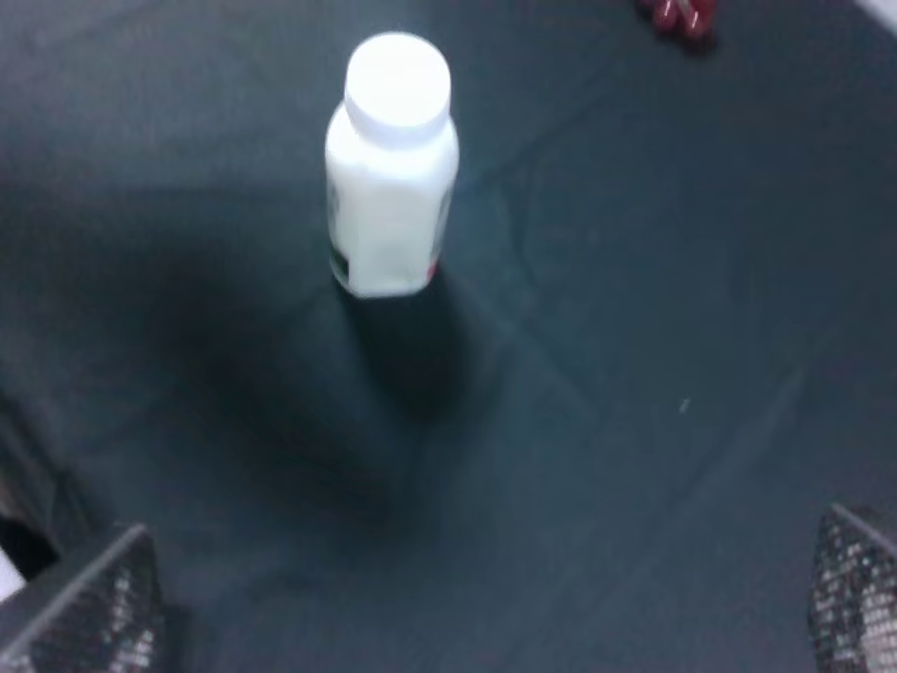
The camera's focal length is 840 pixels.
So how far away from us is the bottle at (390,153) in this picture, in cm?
34.0 centimetres

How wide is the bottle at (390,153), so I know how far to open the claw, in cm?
5.6 centimetres

